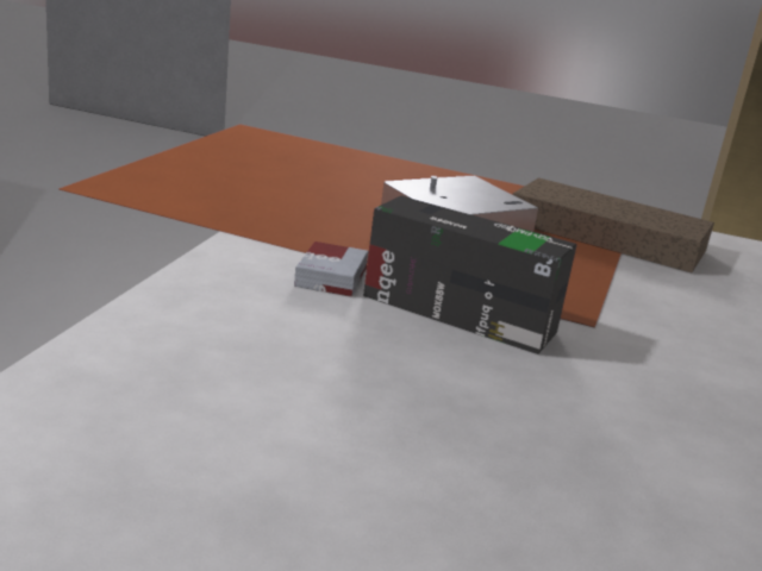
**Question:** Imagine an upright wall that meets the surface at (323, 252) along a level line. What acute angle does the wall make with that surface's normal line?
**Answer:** 0°.

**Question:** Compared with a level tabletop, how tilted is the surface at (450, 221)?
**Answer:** 0°.

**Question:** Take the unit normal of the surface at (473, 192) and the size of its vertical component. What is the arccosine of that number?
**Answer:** 0°.

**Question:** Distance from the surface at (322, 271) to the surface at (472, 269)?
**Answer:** 0.12 m.

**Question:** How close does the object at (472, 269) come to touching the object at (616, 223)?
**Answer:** 0.21 m.

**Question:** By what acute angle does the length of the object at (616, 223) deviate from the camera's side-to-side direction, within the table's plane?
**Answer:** 29°.

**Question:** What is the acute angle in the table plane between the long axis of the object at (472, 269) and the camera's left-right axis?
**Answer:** 28°.

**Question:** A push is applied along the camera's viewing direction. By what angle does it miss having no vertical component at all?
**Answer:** 23°.

